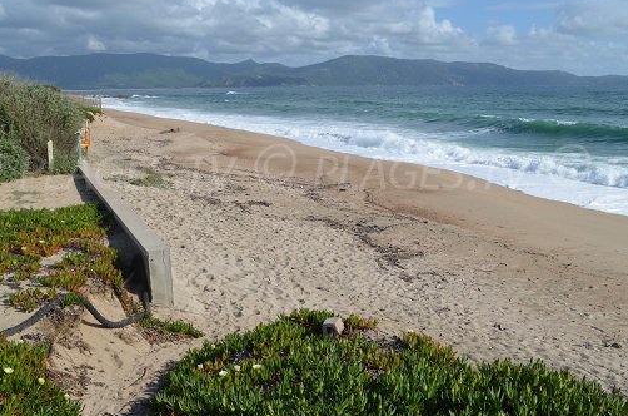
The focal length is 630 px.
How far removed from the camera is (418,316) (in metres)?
6.50

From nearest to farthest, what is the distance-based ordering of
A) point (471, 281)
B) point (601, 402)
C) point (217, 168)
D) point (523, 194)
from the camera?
point (601, 402)
point (471, 281)
point (523, 194)
point (217, 168)

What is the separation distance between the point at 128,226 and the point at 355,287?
2.71 metres

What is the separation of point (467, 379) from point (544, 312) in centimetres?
317

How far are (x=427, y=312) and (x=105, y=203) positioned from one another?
188 inches

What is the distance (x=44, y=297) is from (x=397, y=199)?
358 inches

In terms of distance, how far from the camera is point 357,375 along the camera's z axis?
3987mm

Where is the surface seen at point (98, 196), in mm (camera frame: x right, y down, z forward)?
(-3298, -182, 9579)

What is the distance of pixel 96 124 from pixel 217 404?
26.5m

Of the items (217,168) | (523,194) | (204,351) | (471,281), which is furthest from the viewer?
(217,168)

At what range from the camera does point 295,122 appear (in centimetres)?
3952

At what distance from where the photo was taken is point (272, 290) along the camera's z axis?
700 cm

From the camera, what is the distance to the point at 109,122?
3046cm

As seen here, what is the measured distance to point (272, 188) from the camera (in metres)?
14.0

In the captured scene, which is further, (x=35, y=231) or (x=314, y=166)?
(x=314, y=166)

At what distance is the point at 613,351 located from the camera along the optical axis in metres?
5.75

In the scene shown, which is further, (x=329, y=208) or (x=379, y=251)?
(x=329, y=208)

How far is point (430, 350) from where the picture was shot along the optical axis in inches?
187

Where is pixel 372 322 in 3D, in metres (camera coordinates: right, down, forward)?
(0.50, 0.98, 5.39)

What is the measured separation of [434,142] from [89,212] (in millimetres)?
19967

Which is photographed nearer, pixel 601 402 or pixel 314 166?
pixel 601 402

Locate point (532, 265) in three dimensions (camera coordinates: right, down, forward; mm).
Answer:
(3035, 790, 8757)

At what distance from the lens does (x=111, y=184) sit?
11580mm
